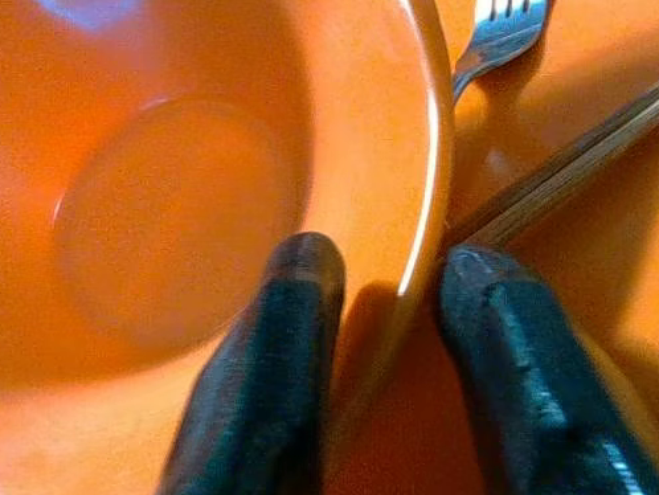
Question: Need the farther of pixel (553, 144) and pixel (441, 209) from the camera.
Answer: pixel (553, 144)

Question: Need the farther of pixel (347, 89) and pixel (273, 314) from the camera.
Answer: pixel (347, 89)

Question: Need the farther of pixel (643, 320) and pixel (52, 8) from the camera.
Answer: pixel (52, 8)

